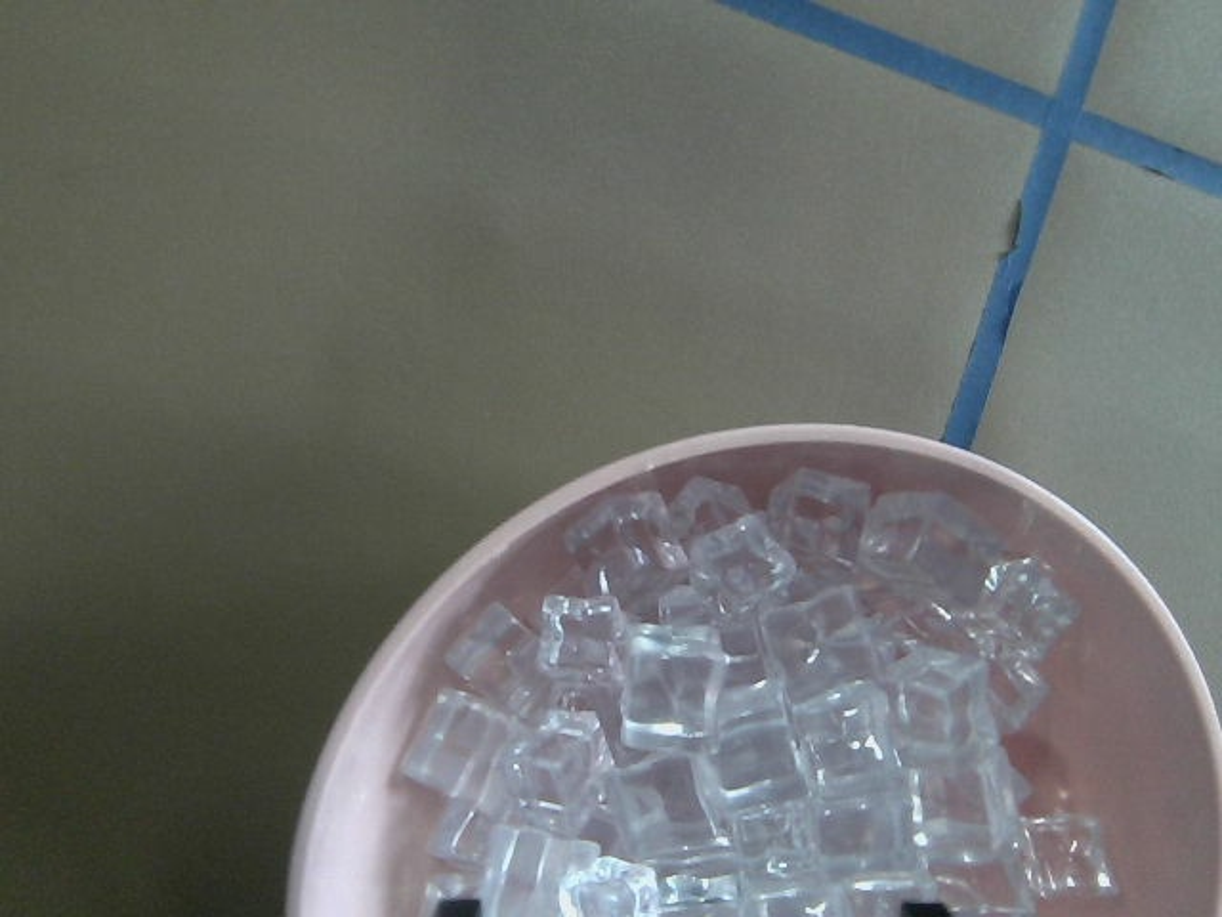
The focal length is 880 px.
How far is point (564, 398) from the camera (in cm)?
26.5
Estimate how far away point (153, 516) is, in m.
0.25
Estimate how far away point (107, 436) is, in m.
0.25
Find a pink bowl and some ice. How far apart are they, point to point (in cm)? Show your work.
Pink bowl: at (1121, 746), depth ≈ 21.4 cm
Ice: at (673, 663), depth ≈ 20.8 cm
Difference across the image ≈ 11.2 cm
Depth difference = 21.4 - 20.8 = 0.6 cm
Straight-line distance = √(difference across the image² + depth difference²) = √(11.2² + 0.6²) = 11.2 cm
